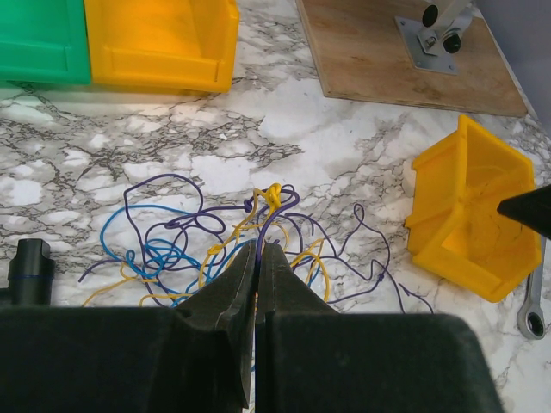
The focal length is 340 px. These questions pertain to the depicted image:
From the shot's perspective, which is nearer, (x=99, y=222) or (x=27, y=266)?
(x=27, y=266)

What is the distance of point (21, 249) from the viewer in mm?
217

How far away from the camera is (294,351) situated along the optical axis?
0.100 feet

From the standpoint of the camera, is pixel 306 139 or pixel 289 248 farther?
pixel 306 139

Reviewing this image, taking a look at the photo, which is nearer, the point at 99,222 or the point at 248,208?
the point at 99,222

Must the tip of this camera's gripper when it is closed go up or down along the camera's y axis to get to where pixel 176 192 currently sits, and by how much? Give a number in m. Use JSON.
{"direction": "up", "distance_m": 0.035}

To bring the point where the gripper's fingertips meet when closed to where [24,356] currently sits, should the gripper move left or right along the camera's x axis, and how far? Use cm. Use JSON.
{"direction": "left", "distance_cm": 1.7}

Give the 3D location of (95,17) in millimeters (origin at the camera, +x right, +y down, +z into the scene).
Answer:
(-138, -146, 252)

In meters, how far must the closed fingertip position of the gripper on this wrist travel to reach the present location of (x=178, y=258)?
0.15

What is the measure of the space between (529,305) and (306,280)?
1.041 ft

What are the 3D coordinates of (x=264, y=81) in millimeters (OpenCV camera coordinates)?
(-15, -149, 387)

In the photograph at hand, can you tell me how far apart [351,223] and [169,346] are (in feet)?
1.12

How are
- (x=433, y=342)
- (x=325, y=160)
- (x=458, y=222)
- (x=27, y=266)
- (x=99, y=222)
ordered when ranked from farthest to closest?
(x=325, y=160), (x=458, y=222), (x=99, y=222), (x=27, y=266), (x=433, y=342)

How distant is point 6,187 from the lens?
24.7cm

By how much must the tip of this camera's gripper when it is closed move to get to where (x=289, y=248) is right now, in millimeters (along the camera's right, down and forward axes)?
(18, 17, 176)

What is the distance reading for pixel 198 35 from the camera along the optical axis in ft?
1.19

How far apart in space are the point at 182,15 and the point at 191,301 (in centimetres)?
37.9

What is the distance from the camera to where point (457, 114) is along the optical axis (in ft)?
1.73

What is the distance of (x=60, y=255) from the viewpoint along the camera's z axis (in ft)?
0.81

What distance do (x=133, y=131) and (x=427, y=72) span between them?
0.44 metres

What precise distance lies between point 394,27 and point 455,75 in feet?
0.42

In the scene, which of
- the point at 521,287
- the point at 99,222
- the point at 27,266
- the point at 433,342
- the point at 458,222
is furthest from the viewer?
the point at 521,287

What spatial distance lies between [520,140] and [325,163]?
1.395 feet

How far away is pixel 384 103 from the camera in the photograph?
1.514 feet

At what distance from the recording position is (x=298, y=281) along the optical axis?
99mm

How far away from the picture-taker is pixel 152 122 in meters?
0.31

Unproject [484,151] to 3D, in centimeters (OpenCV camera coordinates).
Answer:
(25.2, -7.3, 40.7)
